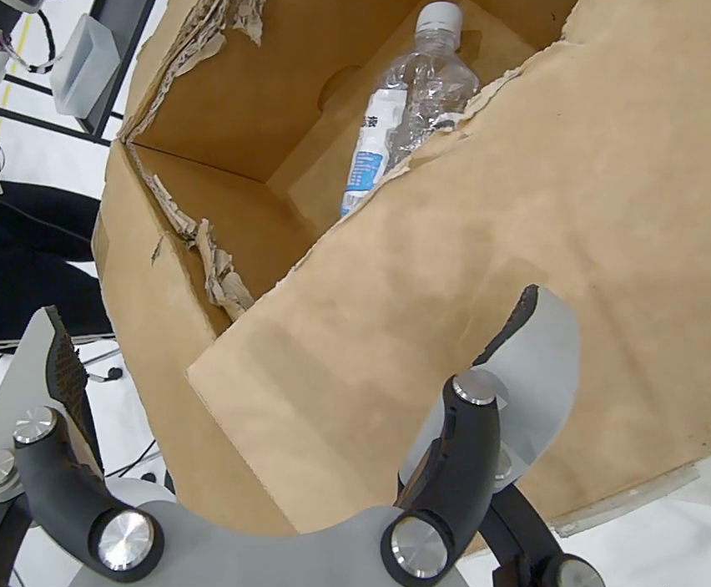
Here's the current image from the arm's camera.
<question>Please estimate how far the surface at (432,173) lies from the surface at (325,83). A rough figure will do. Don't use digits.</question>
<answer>Nine inches.</answer>
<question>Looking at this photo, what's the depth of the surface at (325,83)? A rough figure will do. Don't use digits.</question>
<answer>Thirteen inches.</answer>
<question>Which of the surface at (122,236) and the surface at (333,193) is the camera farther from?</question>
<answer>The surface at (333,193).</answer>
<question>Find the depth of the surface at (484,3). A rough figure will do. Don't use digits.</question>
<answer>Eleven inches.</answer>
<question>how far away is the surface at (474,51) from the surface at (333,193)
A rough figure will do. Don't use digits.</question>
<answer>Six inches.</answer>
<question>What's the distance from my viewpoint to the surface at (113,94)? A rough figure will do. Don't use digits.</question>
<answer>Forty inches.</answer>
